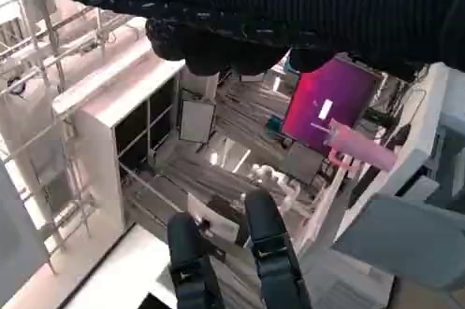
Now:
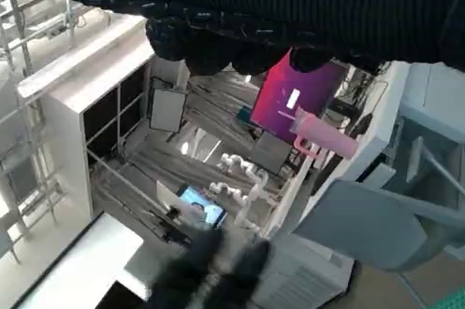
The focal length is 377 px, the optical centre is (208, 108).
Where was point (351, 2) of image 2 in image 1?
on the gripper
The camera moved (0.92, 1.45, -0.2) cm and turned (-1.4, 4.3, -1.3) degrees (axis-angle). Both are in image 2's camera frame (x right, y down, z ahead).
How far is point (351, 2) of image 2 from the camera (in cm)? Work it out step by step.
In image 1: it moves with the camera, so can't triangulate
Estimated depth ≈ 6.3 cm
